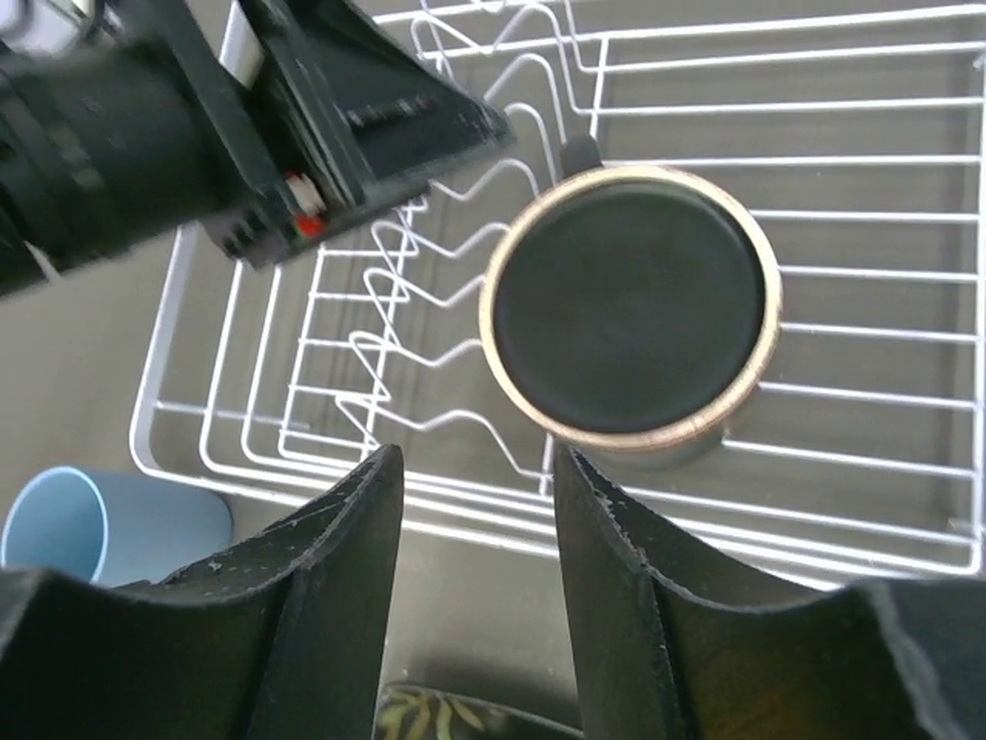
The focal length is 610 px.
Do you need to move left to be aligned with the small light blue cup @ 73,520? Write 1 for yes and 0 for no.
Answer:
1
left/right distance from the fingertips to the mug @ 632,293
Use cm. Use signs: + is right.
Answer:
5.2
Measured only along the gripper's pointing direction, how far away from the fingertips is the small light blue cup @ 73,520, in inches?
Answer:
3.2
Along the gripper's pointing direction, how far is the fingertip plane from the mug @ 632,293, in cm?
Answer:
7.4
